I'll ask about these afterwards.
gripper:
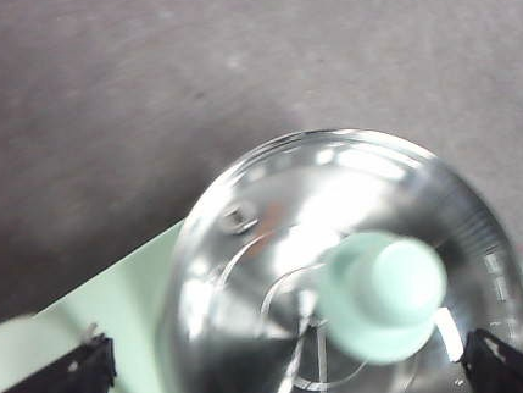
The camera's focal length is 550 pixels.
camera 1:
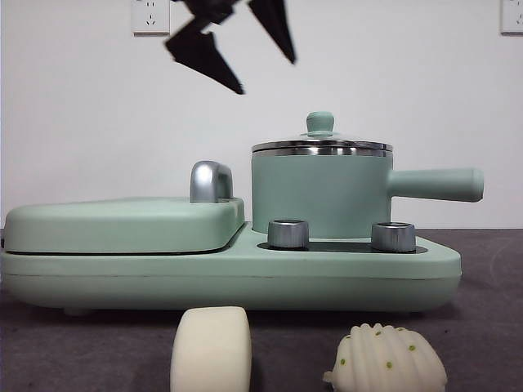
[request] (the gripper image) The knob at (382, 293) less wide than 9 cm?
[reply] yes
